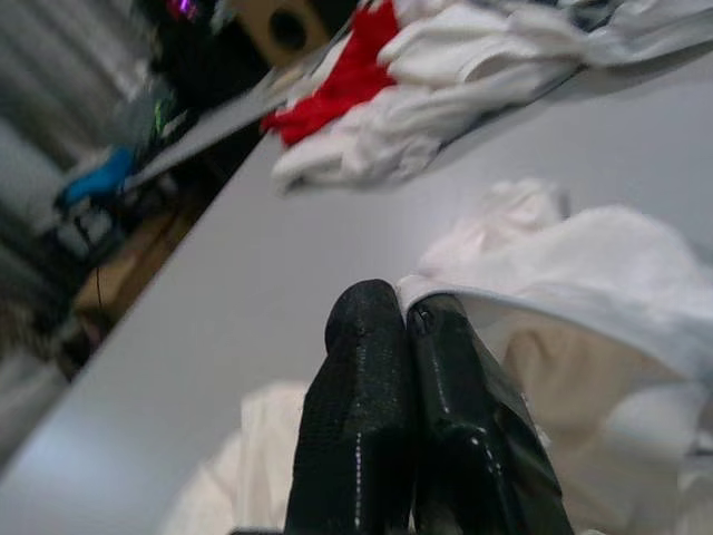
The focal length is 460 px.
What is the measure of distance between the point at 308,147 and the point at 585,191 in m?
0.396

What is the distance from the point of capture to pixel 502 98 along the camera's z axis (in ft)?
1.490

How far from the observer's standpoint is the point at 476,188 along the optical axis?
0.406 meters

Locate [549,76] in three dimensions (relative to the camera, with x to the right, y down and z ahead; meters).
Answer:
(0.185, -0.188, 0.439)

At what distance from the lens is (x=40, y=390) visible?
3.293 ft

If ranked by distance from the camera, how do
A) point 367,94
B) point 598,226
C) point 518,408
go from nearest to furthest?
point 518,408
point 598,226
point 367,94

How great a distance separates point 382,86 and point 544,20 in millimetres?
309

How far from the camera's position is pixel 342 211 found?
51.5cm

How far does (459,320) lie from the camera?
0.076 m

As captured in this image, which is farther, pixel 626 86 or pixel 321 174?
pixel 321 174

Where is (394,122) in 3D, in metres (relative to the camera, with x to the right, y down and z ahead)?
(0.037, -0.158, 0.487)

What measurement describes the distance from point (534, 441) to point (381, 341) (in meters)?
0.025

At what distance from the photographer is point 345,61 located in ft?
2.548

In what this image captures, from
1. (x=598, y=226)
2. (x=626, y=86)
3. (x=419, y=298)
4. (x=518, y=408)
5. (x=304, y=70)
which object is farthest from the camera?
(x=304, y=70)

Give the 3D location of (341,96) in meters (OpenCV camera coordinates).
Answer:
(-0.032, -0.293, 0.770)

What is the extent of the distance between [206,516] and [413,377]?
24.0 cm

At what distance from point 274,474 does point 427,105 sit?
1.248ft

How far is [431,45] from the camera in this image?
53.8cm

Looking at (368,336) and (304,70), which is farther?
(304,70)

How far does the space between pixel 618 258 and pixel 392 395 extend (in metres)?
0.214

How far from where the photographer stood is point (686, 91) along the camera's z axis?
1.126ft

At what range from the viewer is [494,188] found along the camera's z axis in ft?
1.235

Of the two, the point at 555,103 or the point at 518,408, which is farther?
the point at 555,103
